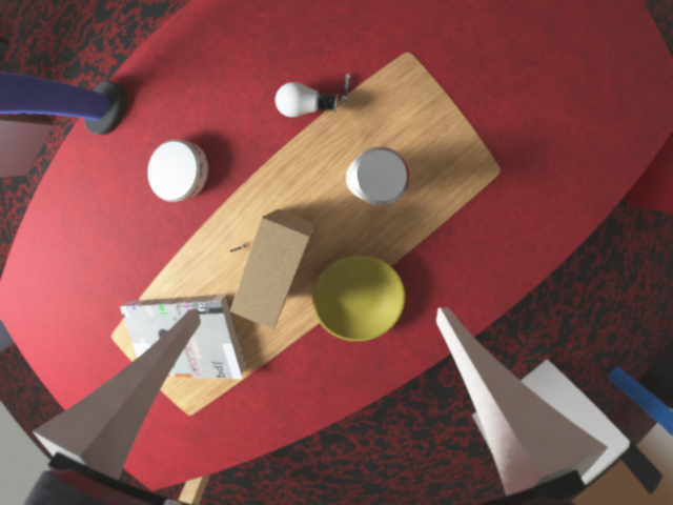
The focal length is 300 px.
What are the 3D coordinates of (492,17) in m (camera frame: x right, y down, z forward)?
(0.247, -0.371, 0.327)

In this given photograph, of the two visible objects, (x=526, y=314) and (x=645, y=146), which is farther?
(x=526, y=314)

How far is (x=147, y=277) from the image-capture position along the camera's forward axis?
1.377ft

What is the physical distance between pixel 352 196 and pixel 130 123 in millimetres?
367

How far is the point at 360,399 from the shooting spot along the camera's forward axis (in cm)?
47.0

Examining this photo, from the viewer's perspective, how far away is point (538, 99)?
35.7 cm

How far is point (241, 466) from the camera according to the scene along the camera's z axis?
1578 mm

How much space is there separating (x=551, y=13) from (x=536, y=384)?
1712mm

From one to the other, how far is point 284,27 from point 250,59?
67 mm

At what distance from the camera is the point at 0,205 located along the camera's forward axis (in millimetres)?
1162

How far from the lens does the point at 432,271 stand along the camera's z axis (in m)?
0.419

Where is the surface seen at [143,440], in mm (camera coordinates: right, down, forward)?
(-459, 446, 513)

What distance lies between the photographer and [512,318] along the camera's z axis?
1.333m

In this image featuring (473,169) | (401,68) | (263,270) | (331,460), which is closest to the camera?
(263,270)

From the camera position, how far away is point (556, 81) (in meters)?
0.348

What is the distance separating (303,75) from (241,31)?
124mm

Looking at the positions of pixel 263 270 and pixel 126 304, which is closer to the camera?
pixel 263 270

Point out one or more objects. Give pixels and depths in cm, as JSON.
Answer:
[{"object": "box", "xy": [271, 266], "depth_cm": 31.1}, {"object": "bulb", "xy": [303, 100], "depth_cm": 32.7}, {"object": "bolt", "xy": [346, 88], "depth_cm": 35.3}, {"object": "can", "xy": [379, 176], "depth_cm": 25.7}, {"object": "bowl", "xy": [358, 298], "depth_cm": 42.1}, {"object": "book", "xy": [206, 344], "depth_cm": 41.1}]
